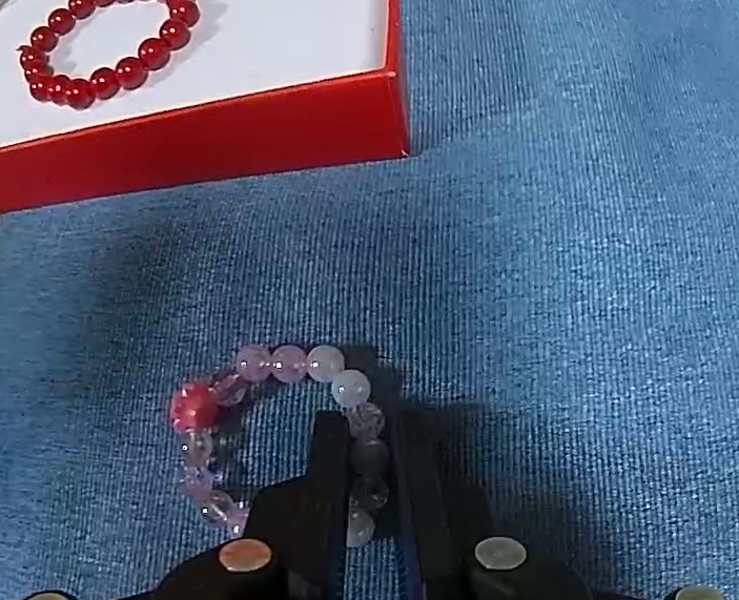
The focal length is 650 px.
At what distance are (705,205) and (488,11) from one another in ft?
0.284

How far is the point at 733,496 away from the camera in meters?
0.110

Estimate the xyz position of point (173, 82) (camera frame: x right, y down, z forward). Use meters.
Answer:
(-0.059, -0.065, 0.179)

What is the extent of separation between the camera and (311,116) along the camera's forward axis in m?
0.142

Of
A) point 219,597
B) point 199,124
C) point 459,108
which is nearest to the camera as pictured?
point 219,597

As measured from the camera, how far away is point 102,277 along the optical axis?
157mm

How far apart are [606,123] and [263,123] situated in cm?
8.5

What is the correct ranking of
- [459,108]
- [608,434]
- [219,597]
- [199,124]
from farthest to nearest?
1. [459,108]
2. [199,124]
3. [608,434]
4. [219,597]

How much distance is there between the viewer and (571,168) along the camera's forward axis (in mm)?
147

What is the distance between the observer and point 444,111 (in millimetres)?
162

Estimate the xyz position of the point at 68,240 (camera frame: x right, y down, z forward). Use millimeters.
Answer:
(-83, -16, 165)

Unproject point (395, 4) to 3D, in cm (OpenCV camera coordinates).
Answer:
(0.6, -6.9, 14.0)

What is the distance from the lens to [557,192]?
145 mm

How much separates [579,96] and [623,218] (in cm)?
3.8

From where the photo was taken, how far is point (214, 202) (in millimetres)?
161

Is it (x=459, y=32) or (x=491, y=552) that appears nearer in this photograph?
(x=491, y=552)

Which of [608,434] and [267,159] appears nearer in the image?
[608,434]

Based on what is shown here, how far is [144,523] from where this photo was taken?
5.09 inches

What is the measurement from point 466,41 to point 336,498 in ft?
0.438

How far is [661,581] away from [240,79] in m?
0.165

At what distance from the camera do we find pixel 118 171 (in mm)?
157

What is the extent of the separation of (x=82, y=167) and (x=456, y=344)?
4.13 inches

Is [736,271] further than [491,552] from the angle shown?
Yes
